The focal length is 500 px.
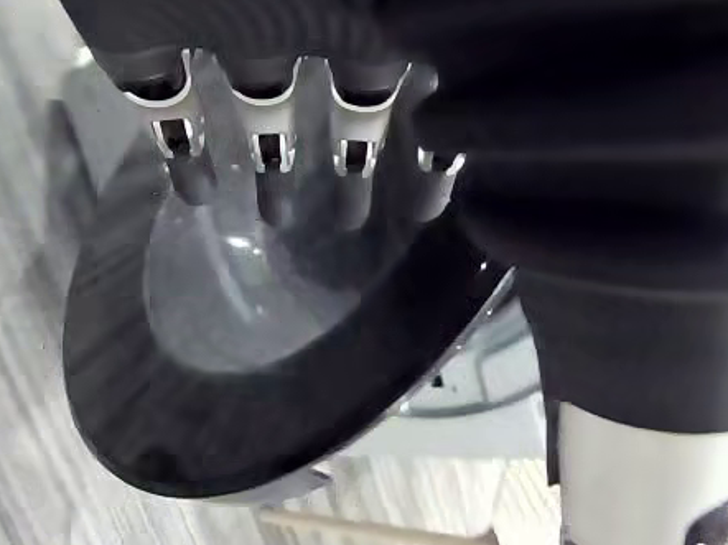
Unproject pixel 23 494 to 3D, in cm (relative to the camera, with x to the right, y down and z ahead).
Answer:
(-38.8, 25.4, 57.1)

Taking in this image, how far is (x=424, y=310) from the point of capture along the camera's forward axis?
0.172 m

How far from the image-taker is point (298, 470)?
0.159 meters

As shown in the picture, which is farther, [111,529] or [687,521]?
[111,529]

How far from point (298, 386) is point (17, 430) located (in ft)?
1.846

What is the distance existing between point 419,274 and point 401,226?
2.3 cm

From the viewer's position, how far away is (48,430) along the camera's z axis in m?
0.604

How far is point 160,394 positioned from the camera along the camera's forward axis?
0.208 m

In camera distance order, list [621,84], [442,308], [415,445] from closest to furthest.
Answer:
[621,84] → [442,308] → [415,445]

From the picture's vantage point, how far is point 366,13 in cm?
7.1

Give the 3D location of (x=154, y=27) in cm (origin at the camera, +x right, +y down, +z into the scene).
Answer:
(-3.6, -4.2, 8.7)

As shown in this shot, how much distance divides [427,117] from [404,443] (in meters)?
0.544

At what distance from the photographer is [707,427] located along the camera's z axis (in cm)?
6.3

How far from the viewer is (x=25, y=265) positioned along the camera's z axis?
2.040 ft

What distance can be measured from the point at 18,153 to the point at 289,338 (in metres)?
0.621

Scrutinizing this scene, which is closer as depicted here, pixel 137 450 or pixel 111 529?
pixel 137 450

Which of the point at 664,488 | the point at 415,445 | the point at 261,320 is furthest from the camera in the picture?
the point at 415,445

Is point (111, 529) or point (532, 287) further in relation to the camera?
point (111, 529)

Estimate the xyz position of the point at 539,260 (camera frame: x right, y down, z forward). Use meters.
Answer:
(0.022, -0.001, 0.063)

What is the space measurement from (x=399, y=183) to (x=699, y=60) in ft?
0.421

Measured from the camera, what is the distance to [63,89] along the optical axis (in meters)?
0.700

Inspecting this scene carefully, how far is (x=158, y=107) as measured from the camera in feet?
0.385

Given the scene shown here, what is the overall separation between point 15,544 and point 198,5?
0.691 metres
